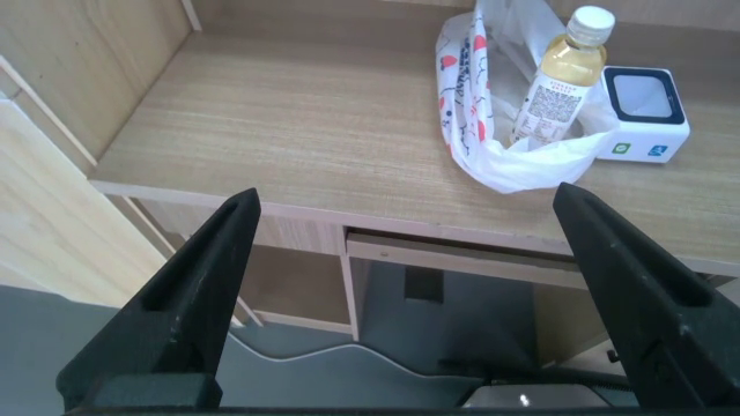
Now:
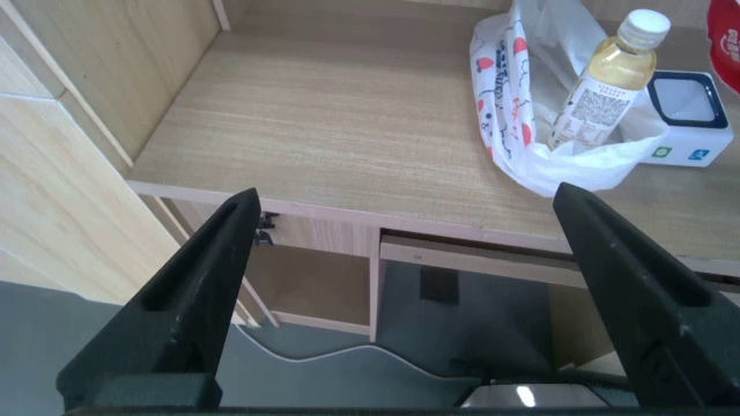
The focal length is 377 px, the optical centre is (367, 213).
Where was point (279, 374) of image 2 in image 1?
[262, 374]
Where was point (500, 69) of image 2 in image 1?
[462, 67]
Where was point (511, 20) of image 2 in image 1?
[473, 18]
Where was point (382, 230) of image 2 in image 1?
[346, 228]
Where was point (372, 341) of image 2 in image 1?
[356, 340]
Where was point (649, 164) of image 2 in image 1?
[609, 160]
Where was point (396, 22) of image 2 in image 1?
[367, 22]
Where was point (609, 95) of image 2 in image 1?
[561, 91]
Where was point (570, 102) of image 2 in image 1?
[527, 98]
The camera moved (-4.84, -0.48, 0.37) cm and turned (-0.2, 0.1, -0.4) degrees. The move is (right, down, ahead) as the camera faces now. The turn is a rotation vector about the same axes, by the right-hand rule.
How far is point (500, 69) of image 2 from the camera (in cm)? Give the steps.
Match in image 1: (462, 67)
Lens distortion: small
Corrected for the turn = (462, 67) rotated by (0.2, -0.1, 0.4) degrees = (462, 66)
Disparity in x = 462 - 500 = -38 px
Pixels from centre = 462 - 367 = 95 px
Depth = (focal length * move right - pixels from centre * move ahead) / disparity = (377 * (-4.84) - 95 * 0.37) / (-38) = (-1824.68 - 35.15) / (-38) = -1859.83 / (-38) = 48.9 cm
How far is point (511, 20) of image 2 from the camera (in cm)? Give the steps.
Match in image 1: (473, 18)
Lens distortion: small
Corrected for the turn = (473, 18) rotated by (0.2, -0.1, 0.4) degrees = (474, 17)
Disparity in x = 474 - 511 = -37 px
Pixels from centre = 474 - 367 = 107 px
Depth = (focal length * move right - pixels from centre * move ahead) / disparity = (377 * (-4.84) - 107 * 0.37) / (-37) = (-1824.68 - 39.59) / (-37) = -1864.27 / (-37) = 50.4 cm
